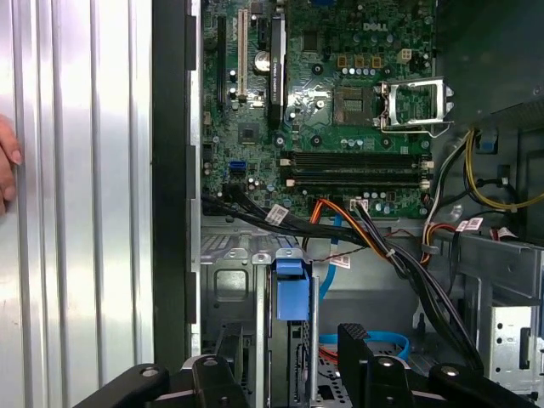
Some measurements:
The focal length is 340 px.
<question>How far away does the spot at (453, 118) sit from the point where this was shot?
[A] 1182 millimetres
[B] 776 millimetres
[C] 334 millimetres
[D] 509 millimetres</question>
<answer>C</answer>
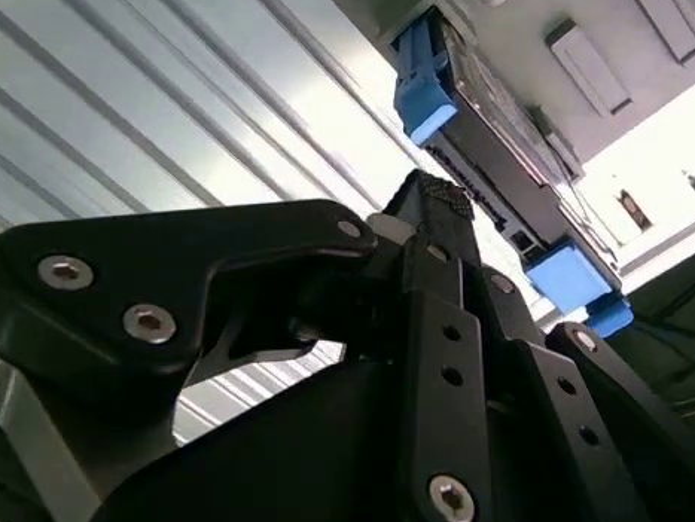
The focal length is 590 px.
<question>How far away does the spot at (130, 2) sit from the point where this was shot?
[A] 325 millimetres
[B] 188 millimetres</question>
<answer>A</answer>
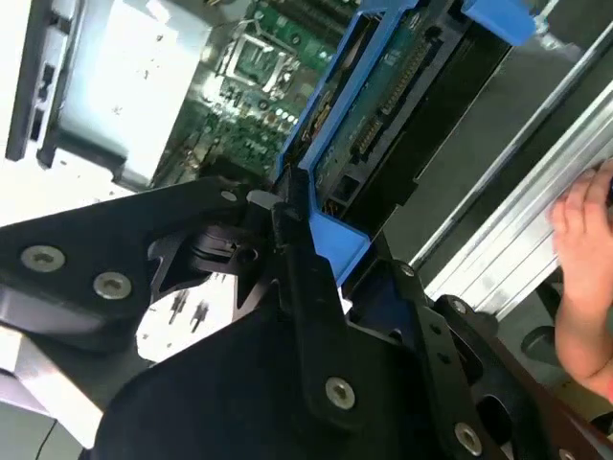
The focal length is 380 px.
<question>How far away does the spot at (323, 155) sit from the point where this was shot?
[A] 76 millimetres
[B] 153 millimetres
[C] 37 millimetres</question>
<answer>B</answer>
